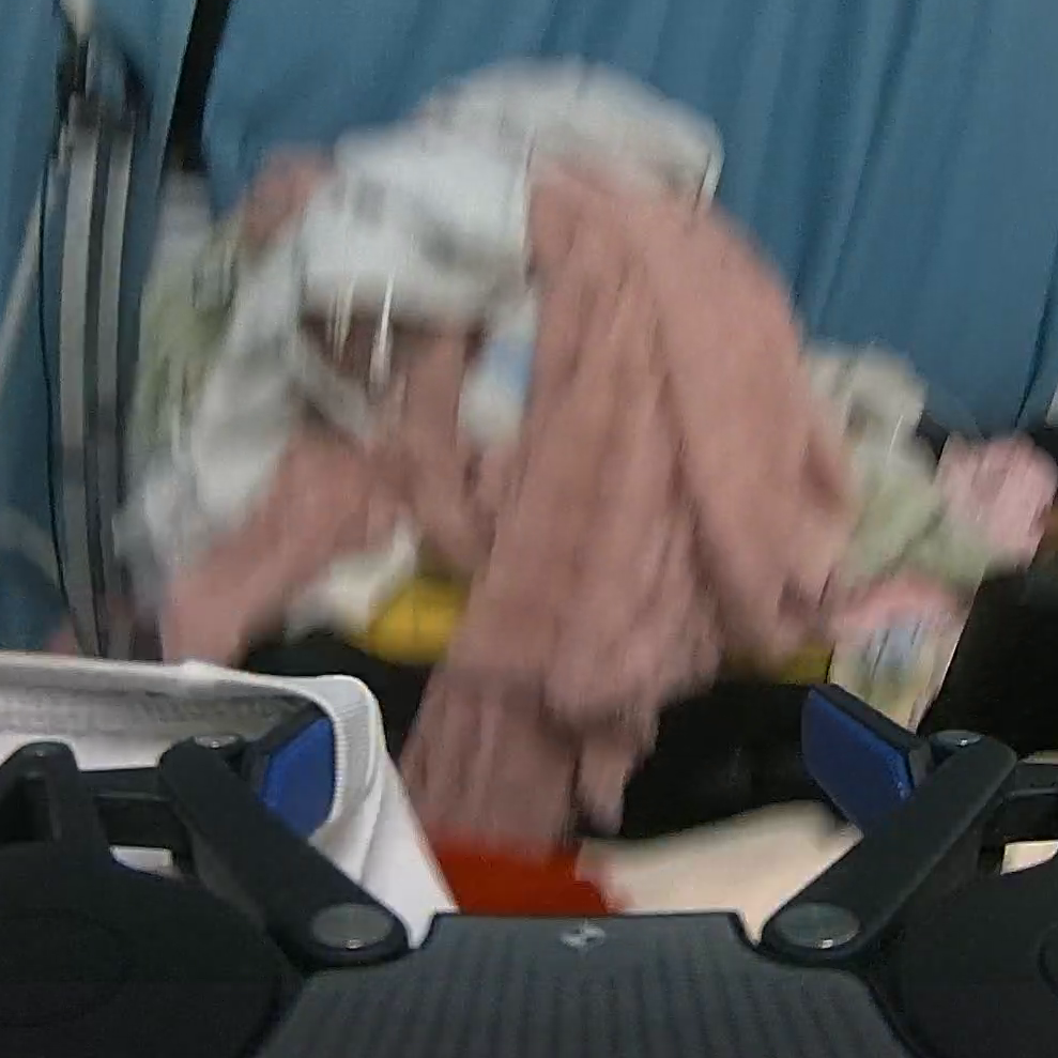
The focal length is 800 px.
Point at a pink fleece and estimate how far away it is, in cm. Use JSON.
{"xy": [665, 518], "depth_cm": 74.5}
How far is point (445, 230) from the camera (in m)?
0.761
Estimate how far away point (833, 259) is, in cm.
133.7
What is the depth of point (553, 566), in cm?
70.7
